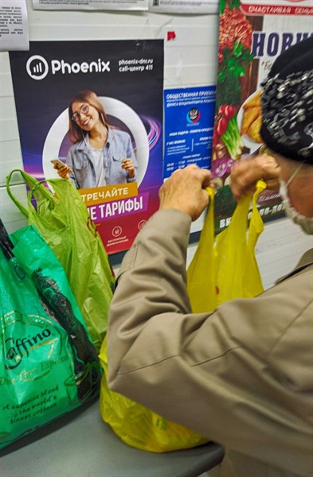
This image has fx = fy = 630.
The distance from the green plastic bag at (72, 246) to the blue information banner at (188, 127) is 0.45 m.
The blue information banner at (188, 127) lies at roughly 1.59 m from the camera.
